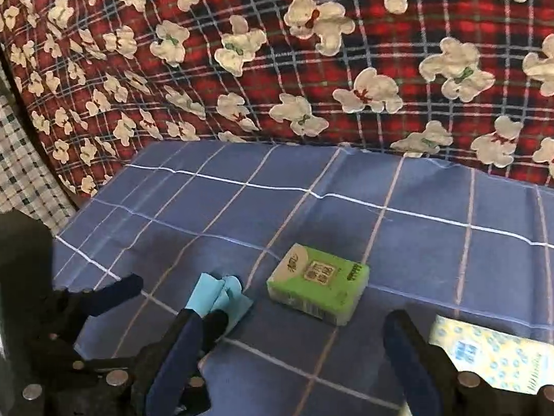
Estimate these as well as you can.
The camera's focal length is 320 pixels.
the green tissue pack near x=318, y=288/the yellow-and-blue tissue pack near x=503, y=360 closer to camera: the yellow-and-blue tissue pack
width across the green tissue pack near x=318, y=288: 7.0 cm
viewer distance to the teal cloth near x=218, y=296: 25.6 cm
